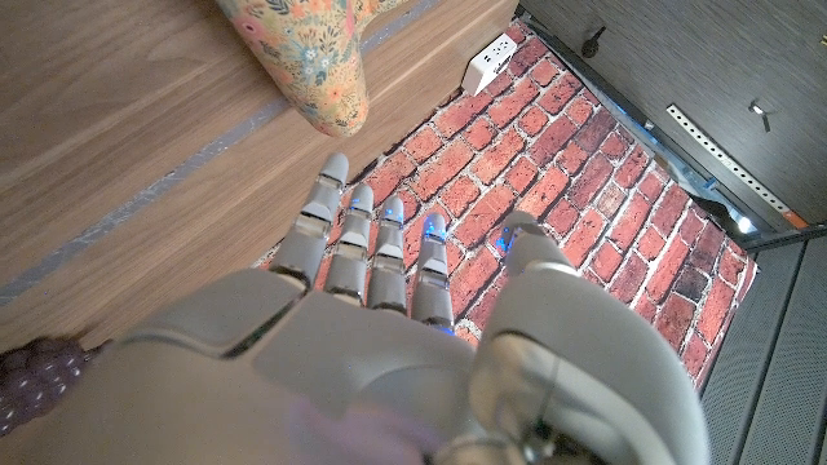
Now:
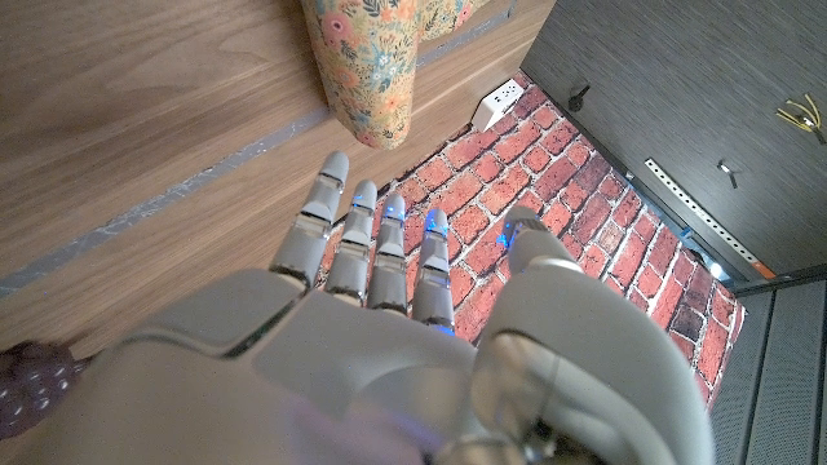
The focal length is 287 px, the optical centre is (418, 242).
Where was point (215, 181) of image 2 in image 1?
[180, 183]
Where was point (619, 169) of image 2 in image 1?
[638, 119]
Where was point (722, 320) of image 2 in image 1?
[730, 279]
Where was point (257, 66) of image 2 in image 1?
[195, 69]
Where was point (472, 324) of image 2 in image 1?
[460, 296]
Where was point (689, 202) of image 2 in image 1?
[715, 150]
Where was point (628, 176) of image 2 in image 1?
[648, 126]
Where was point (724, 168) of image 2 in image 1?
[756, 109]
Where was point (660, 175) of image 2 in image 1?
[684, 122]
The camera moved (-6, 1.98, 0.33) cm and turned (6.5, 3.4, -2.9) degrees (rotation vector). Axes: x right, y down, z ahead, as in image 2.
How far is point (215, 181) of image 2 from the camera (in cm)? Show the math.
In image 1: (180, 183)
Lens distortion: small
Without the rotation = (180, 183) rotated by (-6.5, -3.4, 2.9) degrees = (158, 201)
Shift in x = 158 − 215 = -57 px
Pixels from centre = 158 − 418 = -260 px
Depth = (focal length × move right − pixels from centre × move ahead) / shift = (287 × (-6) − (-260) × 0.33) / (-57) = (-1722 − (-85.8)) / (-57) = -1636.2 / (-57) = 28.7 cm
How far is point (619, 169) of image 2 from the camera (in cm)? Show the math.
In image 1: (638, 119)
Lens distortion: small, but non-square pixels can throw off triangulation
Estimated depth ≈ 182.5 cm
